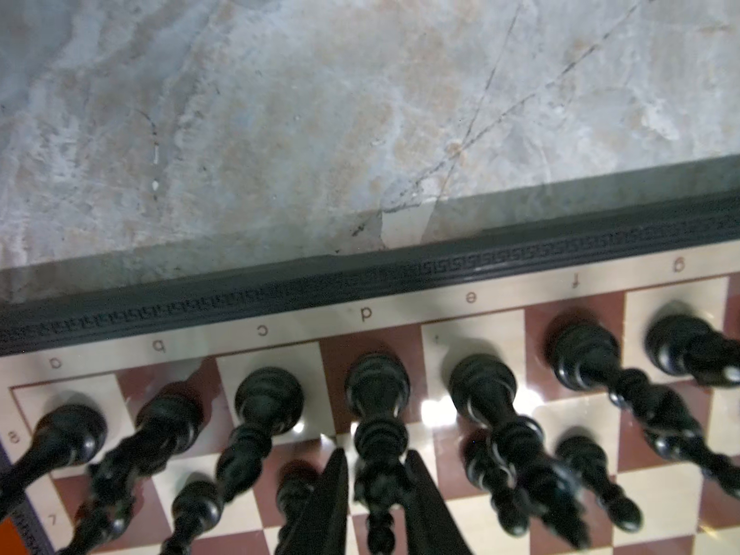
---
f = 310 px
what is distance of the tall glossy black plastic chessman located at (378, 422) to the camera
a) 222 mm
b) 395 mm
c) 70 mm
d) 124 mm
c) 70 mm
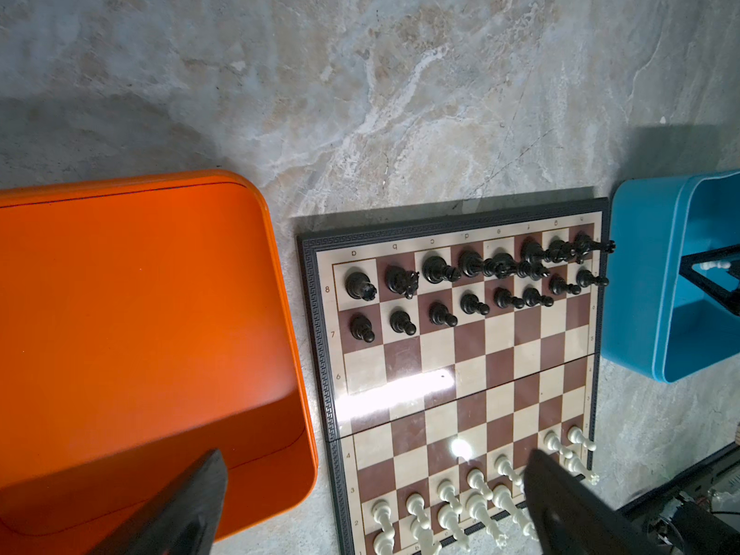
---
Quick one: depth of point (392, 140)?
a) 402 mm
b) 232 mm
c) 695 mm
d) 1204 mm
b) 232 mm
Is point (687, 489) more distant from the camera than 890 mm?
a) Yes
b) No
b) No
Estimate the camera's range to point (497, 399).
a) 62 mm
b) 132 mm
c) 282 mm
c) 282 mm
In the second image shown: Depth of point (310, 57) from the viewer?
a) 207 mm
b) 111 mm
a) 207 mm
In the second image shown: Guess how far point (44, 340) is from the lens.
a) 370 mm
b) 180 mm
b) 180 mm
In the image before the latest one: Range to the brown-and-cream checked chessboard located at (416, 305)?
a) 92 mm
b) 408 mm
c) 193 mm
a) 92 mm
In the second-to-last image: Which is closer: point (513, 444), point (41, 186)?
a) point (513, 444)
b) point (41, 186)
a) point (513, 444)
